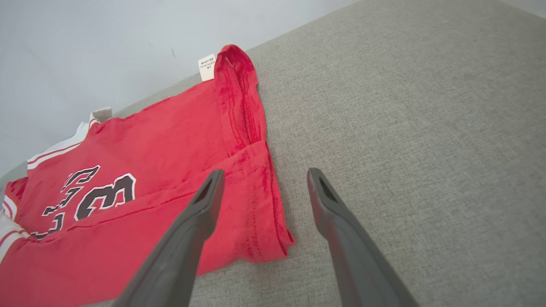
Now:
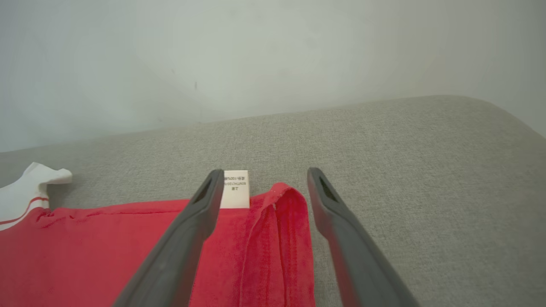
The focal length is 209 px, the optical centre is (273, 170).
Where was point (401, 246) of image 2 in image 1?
[337, 93]
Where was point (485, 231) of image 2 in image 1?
[406, 65]
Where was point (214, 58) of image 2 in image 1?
[180, 19]
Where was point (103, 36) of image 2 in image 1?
[81, 27]
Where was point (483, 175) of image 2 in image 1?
[410, 31]
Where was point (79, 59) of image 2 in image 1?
[68, 55]
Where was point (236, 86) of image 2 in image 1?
[207, 41]
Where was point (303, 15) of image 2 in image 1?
out of view
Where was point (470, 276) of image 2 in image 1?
[390, 95]
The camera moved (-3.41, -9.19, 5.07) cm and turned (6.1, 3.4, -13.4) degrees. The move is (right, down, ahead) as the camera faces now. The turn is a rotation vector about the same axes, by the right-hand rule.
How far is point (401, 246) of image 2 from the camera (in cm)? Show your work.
Match in image 1: (337, 93)
Lens distortion: small
Without the rotation = (337, 93) rotated by (-6.1, -3.4, 13.4) degrees = (335, 133)
Parallax in y = 133 − 246 = -113 px
Pixels from centre = 133 − 170 = -37 px
Depth = (focal length × move down − pixels from centre × move ahead) ÷ parallax = (209 × (-9.19) − (-37) × 5.07) ÷ (-113) = (-1920.71 − (-187.59)) ÷ (-113) = -1733.12 ÷ (-113) = 15.3 cm
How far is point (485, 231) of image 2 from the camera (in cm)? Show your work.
Match in image 1: (406, 65)
Lens distortion: too large to triangulate
Depth ≈ 15.1 cm
